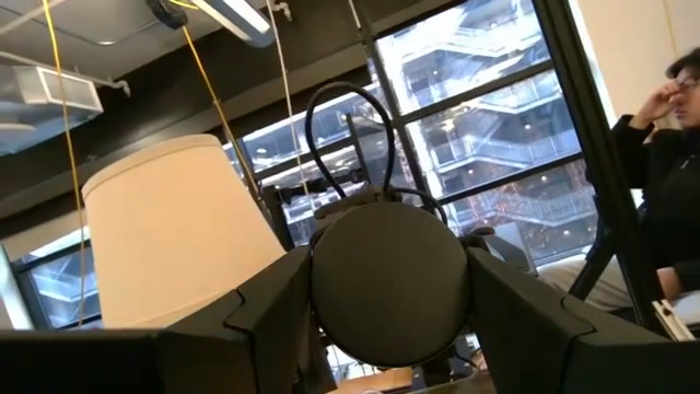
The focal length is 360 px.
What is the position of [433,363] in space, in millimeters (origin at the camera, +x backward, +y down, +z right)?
(-631, 293, 144)

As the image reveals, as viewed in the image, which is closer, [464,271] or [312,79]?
[464,271]

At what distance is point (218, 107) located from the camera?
3.366m

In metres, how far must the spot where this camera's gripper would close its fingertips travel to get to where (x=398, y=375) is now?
0.765

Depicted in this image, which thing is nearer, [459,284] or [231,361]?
[231,361]

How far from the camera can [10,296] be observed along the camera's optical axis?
3.822 m

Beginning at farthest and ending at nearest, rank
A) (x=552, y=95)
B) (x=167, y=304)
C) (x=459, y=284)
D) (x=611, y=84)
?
(x=552, y=95) > (x=611, y=84) > (x=167, y=304) > (x=459, y=284)

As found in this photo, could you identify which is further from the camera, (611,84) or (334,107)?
(334,107)

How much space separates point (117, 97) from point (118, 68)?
299 mm

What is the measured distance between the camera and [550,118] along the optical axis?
310.4 cm

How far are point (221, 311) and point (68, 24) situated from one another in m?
3.642

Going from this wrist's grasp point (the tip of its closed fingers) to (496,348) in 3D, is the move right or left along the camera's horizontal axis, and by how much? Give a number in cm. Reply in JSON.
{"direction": "right", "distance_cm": 2.4}

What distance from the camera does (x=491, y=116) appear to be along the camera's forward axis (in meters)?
3.188

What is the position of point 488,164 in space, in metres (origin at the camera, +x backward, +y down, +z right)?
(-3.231, -0.327, 1.235)

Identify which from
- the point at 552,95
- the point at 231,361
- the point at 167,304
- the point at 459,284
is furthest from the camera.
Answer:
the point at 552,95

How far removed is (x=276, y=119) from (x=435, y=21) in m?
1.720

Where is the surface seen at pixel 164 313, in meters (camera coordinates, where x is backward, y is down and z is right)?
(-0.386, 0.124, -0.207)

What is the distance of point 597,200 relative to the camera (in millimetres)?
555

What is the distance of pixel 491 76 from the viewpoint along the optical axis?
3.148 meters

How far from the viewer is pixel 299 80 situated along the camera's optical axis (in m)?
3.277

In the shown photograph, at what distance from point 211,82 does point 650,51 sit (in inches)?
139.07

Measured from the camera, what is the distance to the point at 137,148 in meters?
3.519

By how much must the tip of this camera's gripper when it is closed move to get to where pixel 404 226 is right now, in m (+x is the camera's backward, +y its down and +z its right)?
(0.011, -0.012, 0.004)

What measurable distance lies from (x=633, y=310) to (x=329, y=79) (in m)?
3.045

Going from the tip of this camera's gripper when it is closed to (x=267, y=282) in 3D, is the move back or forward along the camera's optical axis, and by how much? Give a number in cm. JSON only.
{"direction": "back", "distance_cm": 3.1}

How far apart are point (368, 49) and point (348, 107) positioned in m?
0.538

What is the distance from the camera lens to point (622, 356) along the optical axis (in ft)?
0.160
